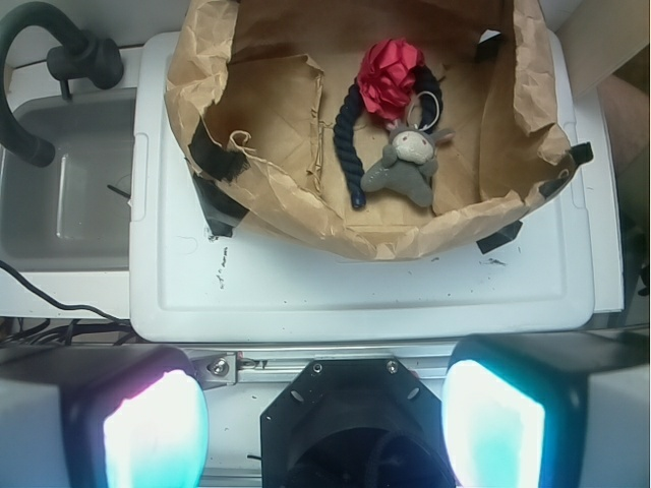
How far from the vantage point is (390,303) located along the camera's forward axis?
0.287 metres

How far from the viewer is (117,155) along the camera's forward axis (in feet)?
1.115

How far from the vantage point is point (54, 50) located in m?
0.295

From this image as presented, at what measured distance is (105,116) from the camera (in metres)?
0.337

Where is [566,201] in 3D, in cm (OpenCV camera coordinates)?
(23.4, -4.3, 29.1)

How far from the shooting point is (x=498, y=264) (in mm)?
287

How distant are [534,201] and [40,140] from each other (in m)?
0.345

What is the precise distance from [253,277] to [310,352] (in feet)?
0.265

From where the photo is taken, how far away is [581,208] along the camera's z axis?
0.953 ft

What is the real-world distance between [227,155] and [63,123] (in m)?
0.296

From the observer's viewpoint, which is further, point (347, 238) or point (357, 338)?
point (357, 338)

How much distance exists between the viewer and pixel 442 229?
16.5 centimetres

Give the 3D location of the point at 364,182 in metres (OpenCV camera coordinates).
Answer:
(0.046, -0.055, 0.278)

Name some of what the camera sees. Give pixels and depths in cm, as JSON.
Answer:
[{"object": "gray sink", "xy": [60, 192], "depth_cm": 34.4}, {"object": "white plastic lid", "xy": [356, 290], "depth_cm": 28.9}, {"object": "black mount", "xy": [346, 417], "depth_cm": 22.7}, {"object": "gray animal", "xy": [404, 164], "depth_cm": 27.0}, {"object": "paper bag", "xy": [265, 192], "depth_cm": 17.6}]

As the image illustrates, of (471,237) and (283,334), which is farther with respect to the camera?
(283,334)

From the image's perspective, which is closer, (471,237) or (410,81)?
(471,237)

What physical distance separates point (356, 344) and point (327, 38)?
0.909ft

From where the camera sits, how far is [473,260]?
0.945 feet
